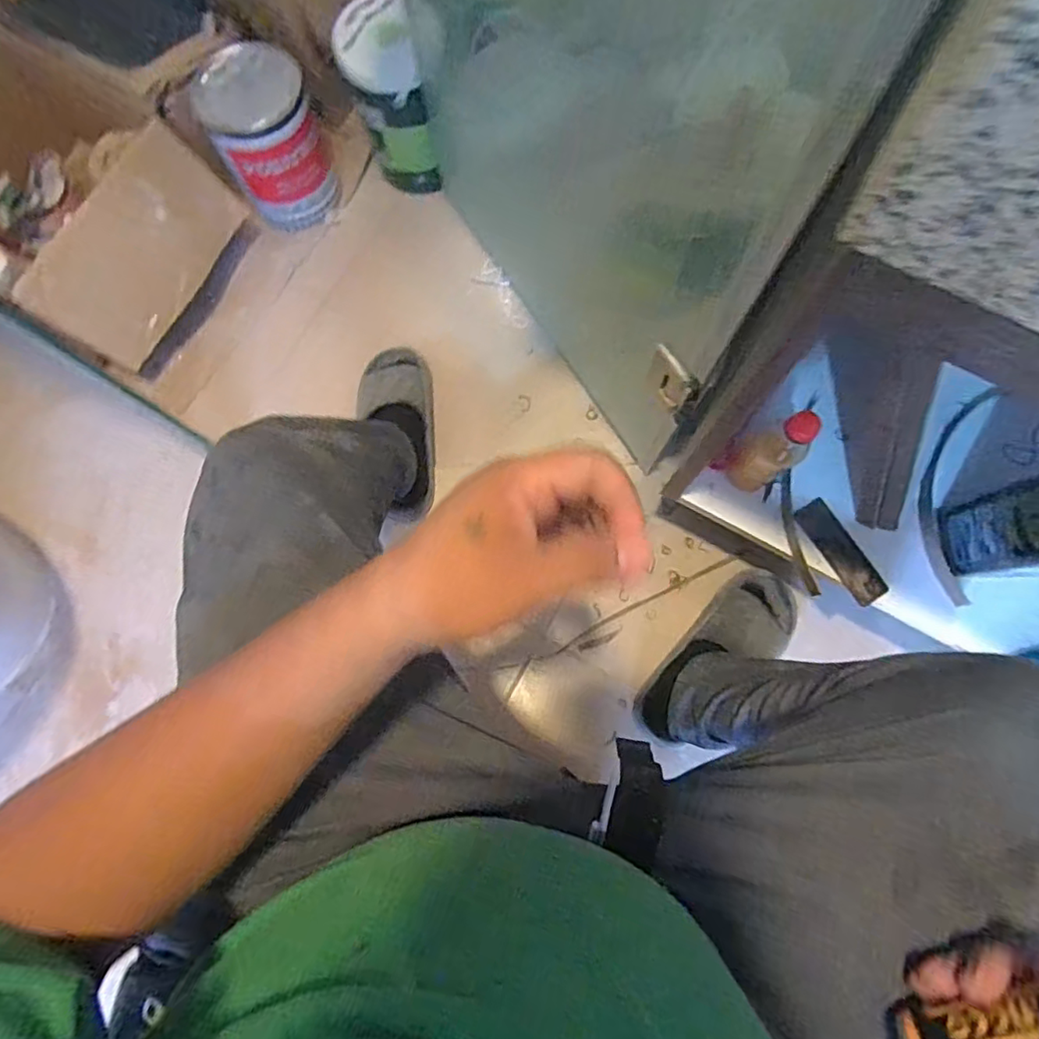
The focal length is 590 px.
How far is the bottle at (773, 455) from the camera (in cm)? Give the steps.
Opposite edges: (728, 481), (818, 414)
Real span ≈ 12.6 cm
Span in pixels = √((818 - 728)² + (481 - 414)²) = 112 px
Depth = focal length · real span / span in pixels = 590 · 12.6 / 112 = 66.4 cm
